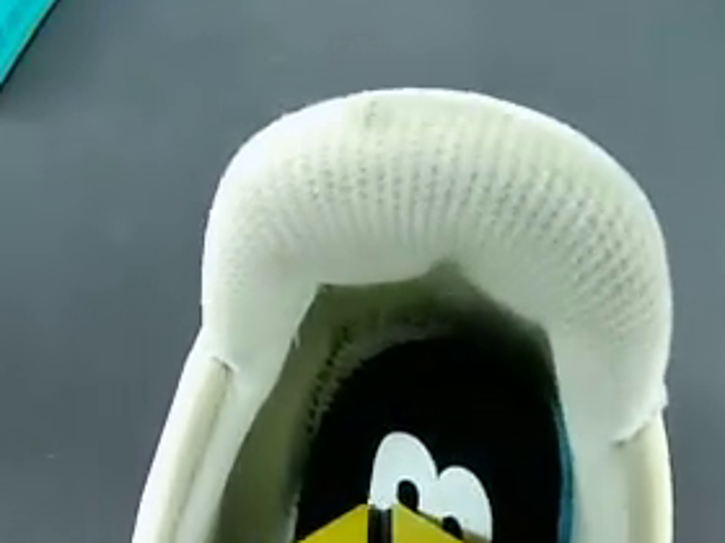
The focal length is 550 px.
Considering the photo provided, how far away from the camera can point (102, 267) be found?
0.16 meters

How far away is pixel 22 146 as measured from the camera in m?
0.18

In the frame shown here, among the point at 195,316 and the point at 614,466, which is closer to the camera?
the point at 614,466

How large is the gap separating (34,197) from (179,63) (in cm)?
7.4

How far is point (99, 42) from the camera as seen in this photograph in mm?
199

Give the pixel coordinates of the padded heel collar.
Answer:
(425, 202)

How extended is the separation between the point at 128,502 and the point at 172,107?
13.5cm

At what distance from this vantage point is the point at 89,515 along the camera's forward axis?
0.14 metres

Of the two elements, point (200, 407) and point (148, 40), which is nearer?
point (200, 407)

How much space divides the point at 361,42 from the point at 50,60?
13.6 cm

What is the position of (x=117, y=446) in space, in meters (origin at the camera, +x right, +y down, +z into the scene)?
(-0.072, 0.050, 0.143)

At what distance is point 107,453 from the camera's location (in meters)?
0.14

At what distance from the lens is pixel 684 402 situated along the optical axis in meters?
0.14

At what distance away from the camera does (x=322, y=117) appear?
0.05m

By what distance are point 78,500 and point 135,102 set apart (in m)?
0.14

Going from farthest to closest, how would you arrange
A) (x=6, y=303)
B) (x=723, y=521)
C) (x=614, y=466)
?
(x=6, y=303), (x=723, y=521), (x=614, y=466)

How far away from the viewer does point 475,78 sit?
18.5 centimetres

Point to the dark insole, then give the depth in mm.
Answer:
[412,477], 114 mm

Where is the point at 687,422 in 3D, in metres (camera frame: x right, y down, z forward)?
(0.099, 0.045, 0.141)
